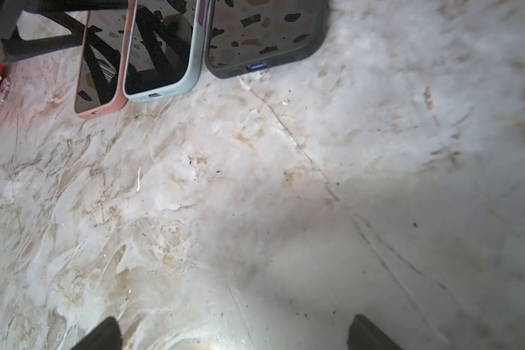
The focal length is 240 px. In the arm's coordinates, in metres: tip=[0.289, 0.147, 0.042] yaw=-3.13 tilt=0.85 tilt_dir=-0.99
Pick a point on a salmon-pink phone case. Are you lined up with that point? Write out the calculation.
Salmon-pink phone case: pixel (118, 103)
Spot straight below the gripper: (262, 313)
Offset right in the image ≈ -0.125 m
Offset up in the image ≈ 0.145 m
Image right, in the arm's axes = (cos(yaw), sin(yaw)) = (cos(-3.13), sin(-3.13)) = (-1.000, -0.012)
Image up, in the arm's axes = (-sin(yaw), cos(yaw)) = (0.012, -1.000)
Move = offset right × image right + offset up × image up = -0.125 × (-1.000, -0.012) + 0.145 × (0.012, -1.000) = (0.127, -0.143) m
Goal = tip + move = (0.289, 0.147) + (0.127, -0.143) = (0.416, 0.004) m
Distance to move = √(0.127² + (-0.143)²) = 0.191 m
Lined up (within 0.02 m)? 0.191 ≥ 0.02, so no
